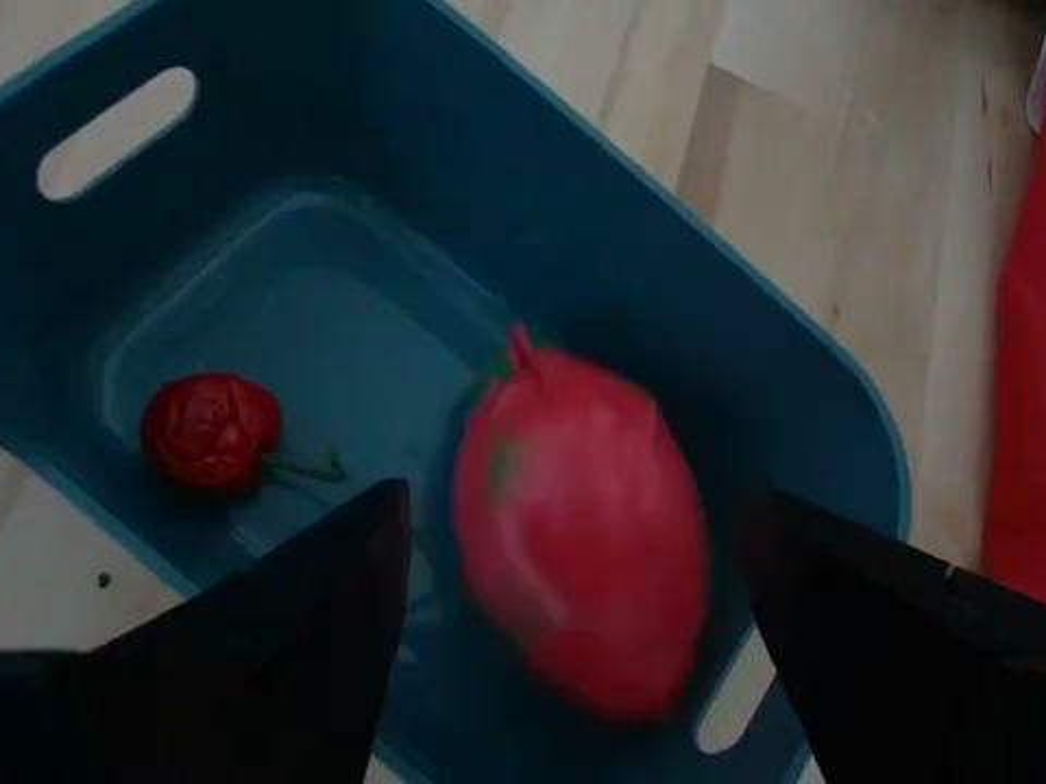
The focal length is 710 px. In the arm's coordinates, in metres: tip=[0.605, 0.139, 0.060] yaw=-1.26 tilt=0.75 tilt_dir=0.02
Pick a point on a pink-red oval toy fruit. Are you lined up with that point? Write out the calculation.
Pink-red oval toy fruit: pixel (585, 530)
Spot straight below the gripper: (539, 542)
Offset right in the image: about 0.008 m
Offset up in the image: about 0.003 m
Image right, in the arm's axes = (cos(yaw), sin(yaw)) = (cos(-1.26), sin(-1.26)) = (0.306, -0.952)
Image up, in the arm's axes = (-sin(yaw), cos(yaw)) = (0.952, 0.306)
Move = offset right * image right + offset up * image up = 0.008 * (0.306, -0.952) + 0.003 * (0.952, 0.306) = (0.005, -0.007) m
Target = tip + move = (0.605, 0.139) + (0.005, -0.007) = (0.610, 0.132) m
Distance to move = sqrt(0.005^2 + (-0.007)^2) = 0.009 m
Lined up (within 0.02 m)? 0.009 < 0.02, so yes
